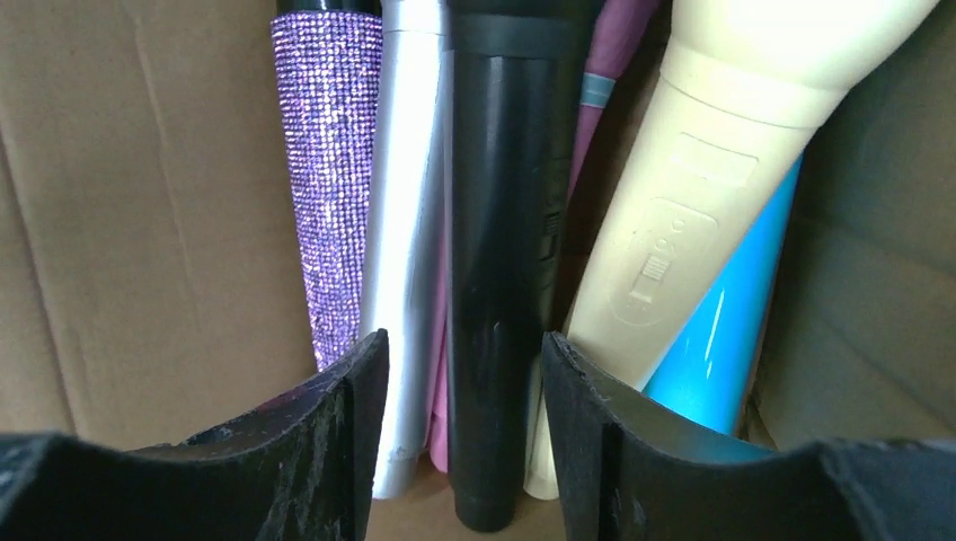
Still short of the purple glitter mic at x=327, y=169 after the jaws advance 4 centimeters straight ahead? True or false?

true

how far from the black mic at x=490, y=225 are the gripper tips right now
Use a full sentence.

The distance from the fingertips to the black mic at x=490, y=225 is 3.8 centimeters.

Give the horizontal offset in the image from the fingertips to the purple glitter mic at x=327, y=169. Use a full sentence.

The sideways correction needed to align the end effector with the purple glitter mic at x=327, y=169 is 5.0 centimeters to the left.

